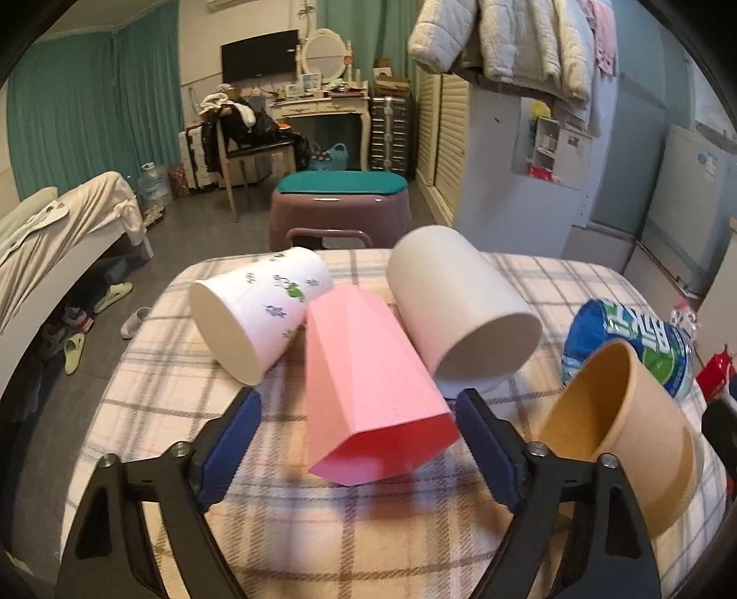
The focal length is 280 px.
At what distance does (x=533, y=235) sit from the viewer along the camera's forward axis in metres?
1.07

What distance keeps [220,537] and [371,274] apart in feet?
0.76

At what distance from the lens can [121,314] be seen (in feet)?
3.18

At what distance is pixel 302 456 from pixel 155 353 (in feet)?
0.49

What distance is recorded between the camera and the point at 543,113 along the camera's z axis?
74.4 cm

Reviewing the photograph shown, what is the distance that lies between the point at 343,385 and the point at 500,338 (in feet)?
0.27

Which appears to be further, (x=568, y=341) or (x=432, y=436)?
(x=568, y=341)

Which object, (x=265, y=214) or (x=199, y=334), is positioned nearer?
(x=199, y=334)

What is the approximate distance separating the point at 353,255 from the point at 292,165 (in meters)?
1.43

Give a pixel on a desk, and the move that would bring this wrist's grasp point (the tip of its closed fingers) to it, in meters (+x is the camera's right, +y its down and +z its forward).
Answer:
(286, 544), offset (-0.034, 0.075, -0.030)

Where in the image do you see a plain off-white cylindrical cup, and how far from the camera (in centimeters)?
(456,314), 12.9 centimeters

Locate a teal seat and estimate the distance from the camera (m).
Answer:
(342, 183), 0.612 m

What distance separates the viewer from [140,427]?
0.14 m

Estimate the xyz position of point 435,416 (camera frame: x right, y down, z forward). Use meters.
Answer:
(0.027, 0.035, 0.092)

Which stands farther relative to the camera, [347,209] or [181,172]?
[181,172]

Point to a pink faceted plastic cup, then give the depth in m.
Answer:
(369, 392), 0.099 m

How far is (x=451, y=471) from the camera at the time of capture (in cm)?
12.8

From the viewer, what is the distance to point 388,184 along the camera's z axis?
1.995ft

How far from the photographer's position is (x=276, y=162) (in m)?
2.21

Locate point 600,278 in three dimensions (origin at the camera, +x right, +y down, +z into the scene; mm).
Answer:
(307, -47, 259)

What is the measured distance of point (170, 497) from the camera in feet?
0.15
